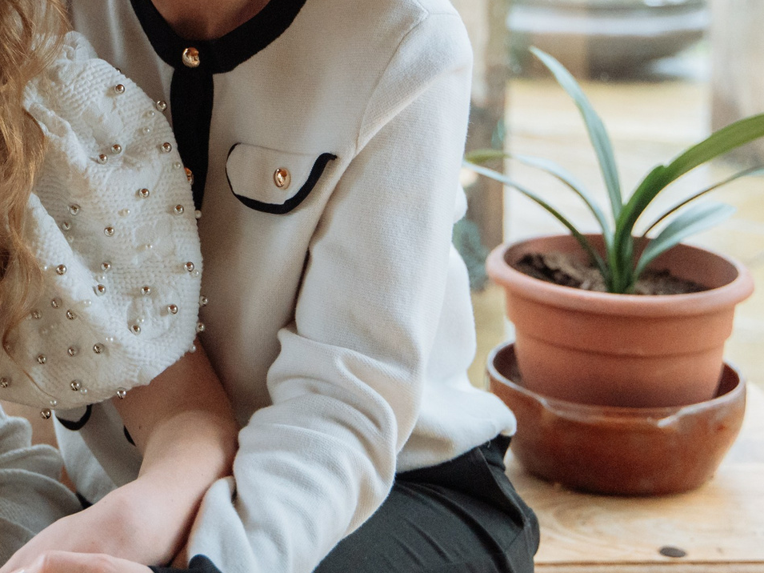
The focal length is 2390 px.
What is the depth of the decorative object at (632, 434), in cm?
201.5
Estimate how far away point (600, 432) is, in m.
1.975
